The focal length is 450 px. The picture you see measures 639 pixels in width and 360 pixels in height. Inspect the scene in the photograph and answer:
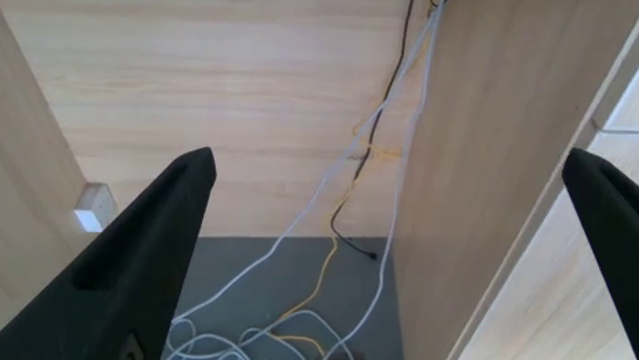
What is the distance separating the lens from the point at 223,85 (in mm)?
897

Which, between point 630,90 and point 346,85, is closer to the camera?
point 630,90

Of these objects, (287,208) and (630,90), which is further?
(287,208)

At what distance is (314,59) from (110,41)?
362 millimetres

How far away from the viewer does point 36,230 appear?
0.91m

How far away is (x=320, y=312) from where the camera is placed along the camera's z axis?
1.08 metres

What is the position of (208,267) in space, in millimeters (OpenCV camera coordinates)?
(-275, 220, 1159)

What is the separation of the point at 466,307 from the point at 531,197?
0.800ft

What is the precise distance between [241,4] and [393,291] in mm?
733

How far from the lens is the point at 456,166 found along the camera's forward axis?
0.68 meters

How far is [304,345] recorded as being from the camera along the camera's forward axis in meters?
1.04

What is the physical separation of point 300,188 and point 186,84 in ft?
1.17

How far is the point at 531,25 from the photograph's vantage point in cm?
45.7

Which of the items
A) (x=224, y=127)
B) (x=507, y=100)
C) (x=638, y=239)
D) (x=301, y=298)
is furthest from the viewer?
(x=301, y=298)

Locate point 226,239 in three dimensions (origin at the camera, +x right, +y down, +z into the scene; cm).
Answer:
(-23.9, 15.8, 120.3)

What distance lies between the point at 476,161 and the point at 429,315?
347 millimetres

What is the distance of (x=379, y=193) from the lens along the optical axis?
3.603 feet

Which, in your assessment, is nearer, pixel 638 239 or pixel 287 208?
pixel 638 239

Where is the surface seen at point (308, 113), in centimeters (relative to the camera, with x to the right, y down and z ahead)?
(-2.0, -13.5, 93.8)

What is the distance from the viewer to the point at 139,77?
0.89 metres

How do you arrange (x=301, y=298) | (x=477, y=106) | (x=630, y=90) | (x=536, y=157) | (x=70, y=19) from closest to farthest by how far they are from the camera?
(x=630, y=90) → (x=536, y=157) → (x=477, y=106) → (x=70, y=19) → (x=301, y=298)

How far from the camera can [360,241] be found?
1.19 metres

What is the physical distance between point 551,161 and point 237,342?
850mm
